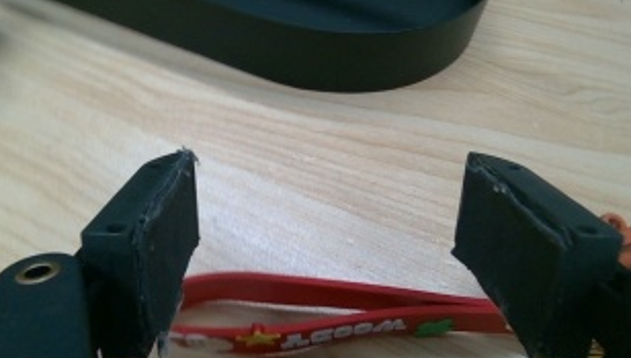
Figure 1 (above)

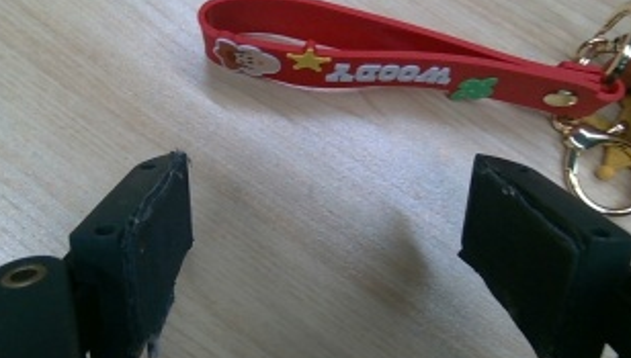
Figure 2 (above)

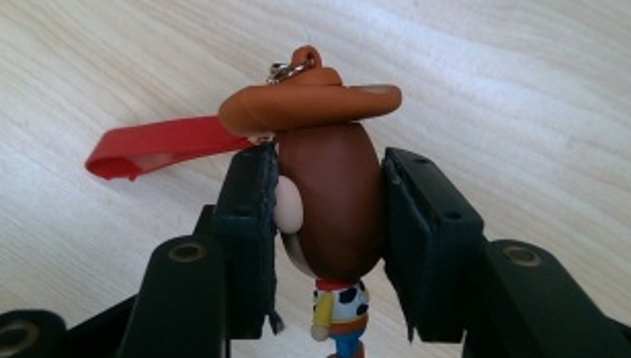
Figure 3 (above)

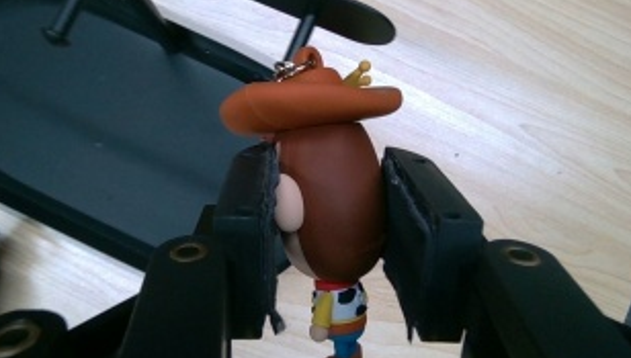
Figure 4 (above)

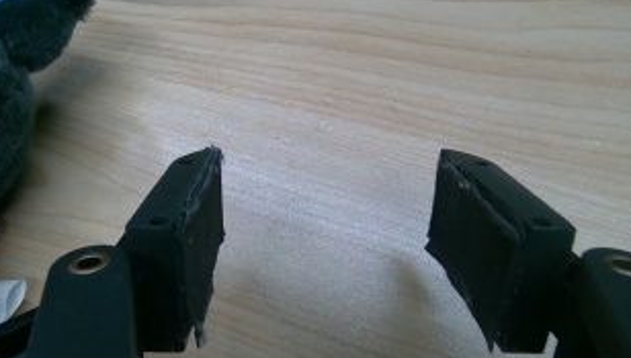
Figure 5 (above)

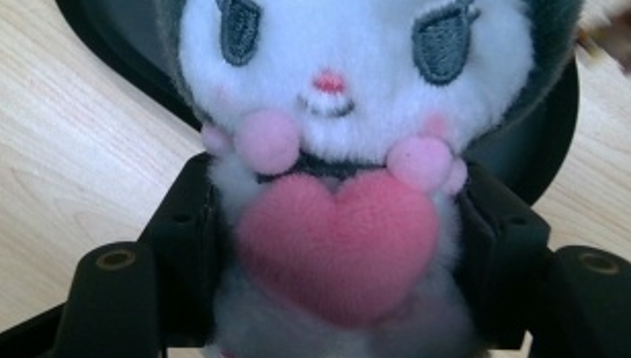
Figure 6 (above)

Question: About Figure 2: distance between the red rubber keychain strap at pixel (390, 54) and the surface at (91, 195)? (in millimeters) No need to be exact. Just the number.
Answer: 81

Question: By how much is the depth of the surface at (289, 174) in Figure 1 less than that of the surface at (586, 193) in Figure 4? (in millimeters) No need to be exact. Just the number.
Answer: 169

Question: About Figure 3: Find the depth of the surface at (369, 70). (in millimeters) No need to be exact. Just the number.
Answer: 219

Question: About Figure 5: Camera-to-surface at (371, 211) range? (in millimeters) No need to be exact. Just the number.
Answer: 125

